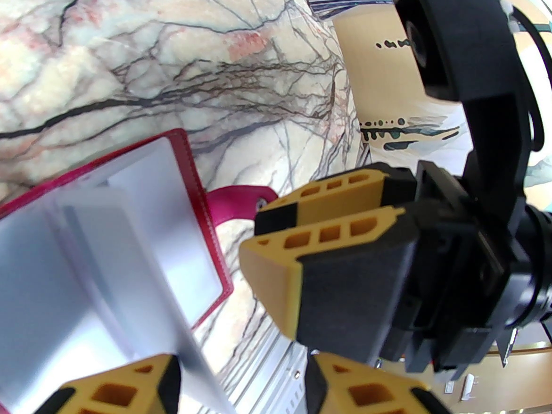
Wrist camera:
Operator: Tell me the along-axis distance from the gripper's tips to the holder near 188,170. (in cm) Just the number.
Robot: 9.6
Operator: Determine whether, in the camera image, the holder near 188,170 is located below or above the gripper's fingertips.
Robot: above
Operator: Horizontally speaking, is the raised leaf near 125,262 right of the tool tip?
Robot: no
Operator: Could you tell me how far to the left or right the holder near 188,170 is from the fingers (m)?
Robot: left by 0.020
